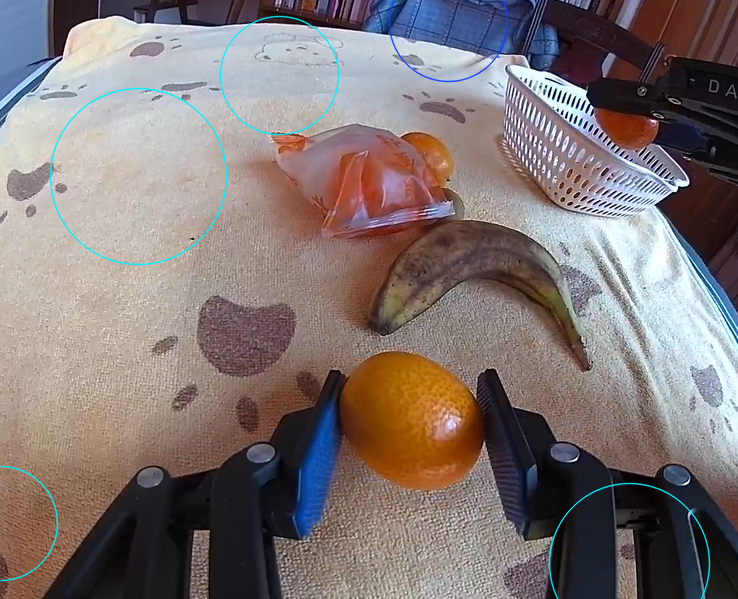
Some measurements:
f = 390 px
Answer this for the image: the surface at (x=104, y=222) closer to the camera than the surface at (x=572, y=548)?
No
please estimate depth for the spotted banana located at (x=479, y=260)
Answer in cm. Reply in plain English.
It's 18.2 centimetres away.
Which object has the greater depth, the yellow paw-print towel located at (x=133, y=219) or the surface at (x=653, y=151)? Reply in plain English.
Farther: the surface at (x=653, y=151)
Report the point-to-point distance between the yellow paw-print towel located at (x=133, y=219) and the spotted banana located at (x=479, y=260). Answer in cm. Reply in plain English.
I'd say 18.4 centimetres.
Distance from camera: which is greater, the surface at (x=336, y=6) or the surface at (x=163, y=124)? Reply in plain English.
The surface at (x=336, y=6) is farther.
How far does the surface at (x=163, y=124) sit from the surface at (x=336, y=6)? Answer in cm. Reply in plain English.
Approximately 166.4 centimetres.
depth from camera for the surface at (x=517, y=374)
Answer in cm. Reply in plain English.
About 16.7 centimetres from the camera.
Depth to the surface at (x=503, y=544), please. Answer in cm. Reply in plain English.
About 11.3 centimetres from the camera.
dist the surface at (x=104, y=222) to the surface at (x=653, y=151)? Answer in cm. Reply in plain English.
~44.8 centimetres
